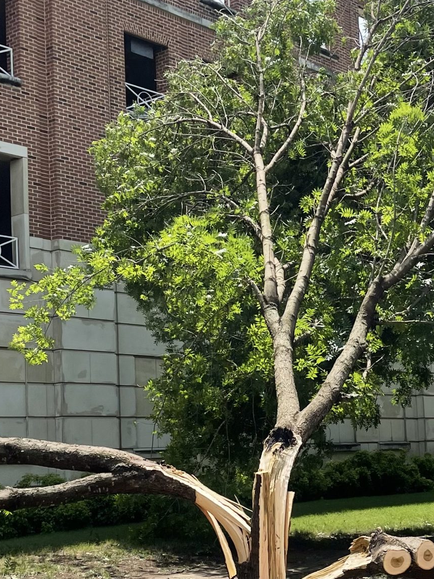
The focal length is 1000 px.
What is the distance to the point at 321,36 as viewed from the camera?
1412 cm

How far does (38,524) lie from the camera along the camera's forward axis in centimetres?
1765

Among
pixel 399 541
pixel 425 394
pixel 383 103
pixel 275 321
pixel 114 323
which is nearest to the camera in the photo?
pixel 399 541

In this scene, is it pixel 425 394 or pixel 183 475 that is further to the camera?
pixel 425 394

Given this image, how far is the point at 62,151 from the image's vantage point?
21.2 m

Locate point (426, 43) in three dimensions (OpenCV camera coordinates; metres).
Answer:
(2.91, -3.39, 14.01)

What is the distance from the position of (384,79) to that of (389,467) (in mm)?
14543

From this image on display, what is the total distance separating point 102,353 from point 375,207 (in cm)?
1110

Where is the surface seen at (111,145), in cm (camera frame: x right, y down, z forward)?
(-166, -228, 1634)

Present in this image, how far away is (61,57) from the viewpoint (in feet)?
70.6

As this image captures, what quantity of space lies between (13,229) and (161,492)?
1302 cm

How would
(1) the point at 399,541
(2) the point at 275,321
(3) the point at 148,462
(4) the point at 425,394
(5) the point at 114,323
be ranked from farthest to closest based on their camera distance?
(4) the point at 425,394
(5) the point at 114,323
(2) the point at 275,321
(3) the point at 148,462
(1) the point at 399,541

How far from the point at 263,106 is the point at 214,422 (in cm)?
460

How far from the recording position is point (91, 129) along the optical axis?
71.2 ft

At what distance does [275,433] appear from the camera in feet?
29.8

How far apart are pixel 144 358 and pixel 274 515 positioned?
1374 cm

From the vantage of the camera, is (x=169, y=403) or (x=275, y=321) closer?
(x=275, y=321)

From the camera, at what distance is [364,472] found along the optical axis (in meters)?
24.4

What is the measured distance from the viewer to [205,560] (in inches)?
567

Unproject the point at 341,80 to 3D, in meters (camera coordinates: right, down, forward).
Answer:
(1.67, -2.78, 13.50)

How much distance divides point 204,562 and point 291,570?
7.42 feet

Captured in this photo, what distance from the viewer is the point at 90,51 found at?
22.1m
